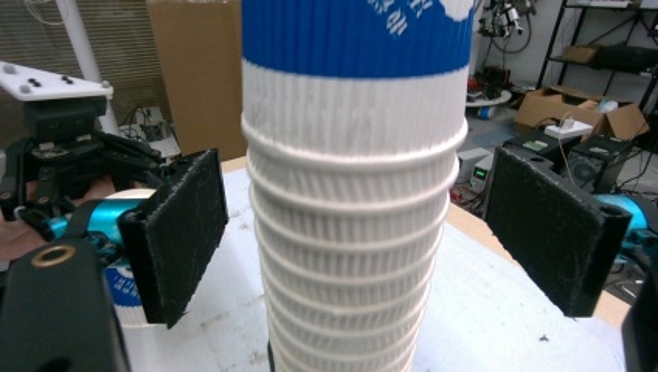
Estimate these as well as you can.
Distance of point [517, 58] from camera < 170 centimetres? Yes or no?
No.

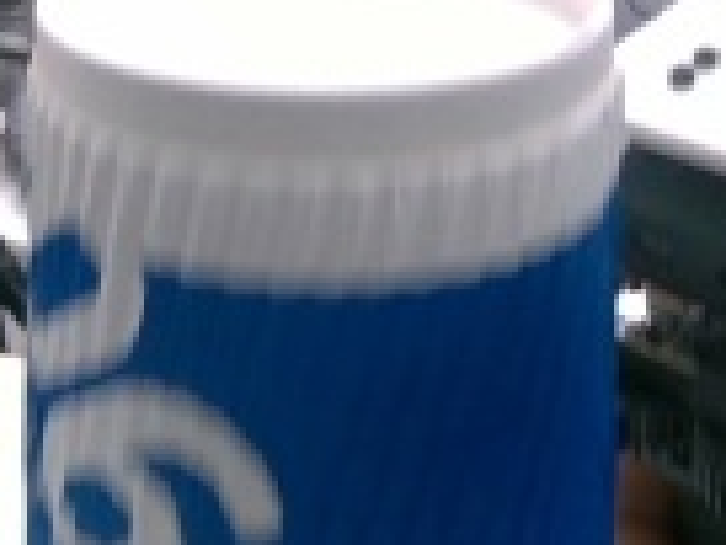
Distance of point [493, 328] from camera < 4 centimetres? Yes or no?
No.

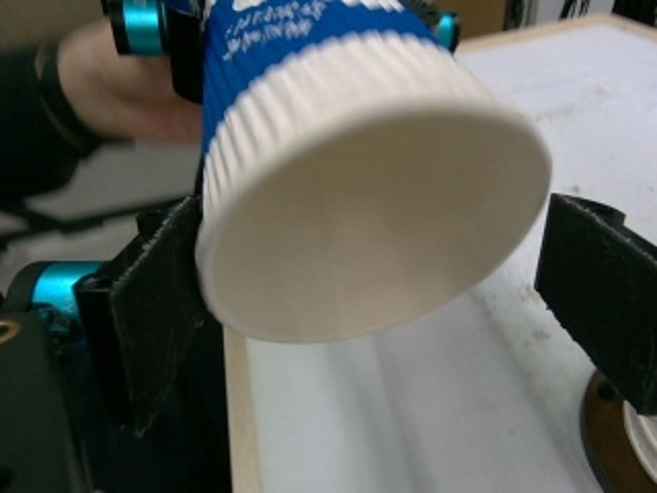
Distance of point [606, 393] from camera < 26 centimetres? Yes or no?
Yes.

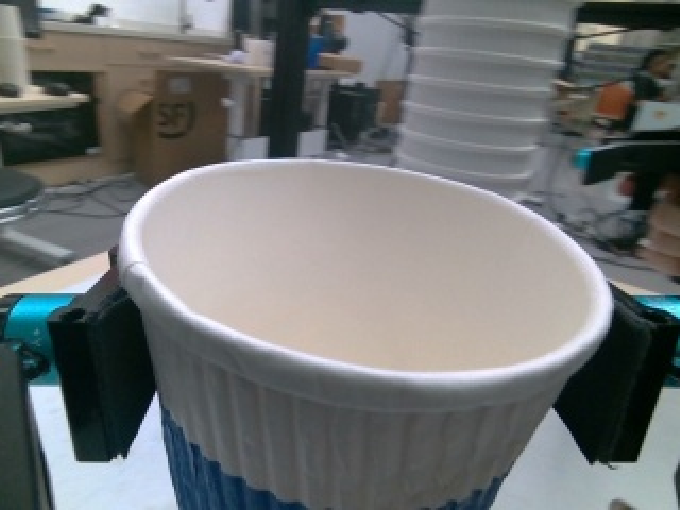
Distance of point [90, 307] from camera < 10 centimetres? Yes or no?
Yes.

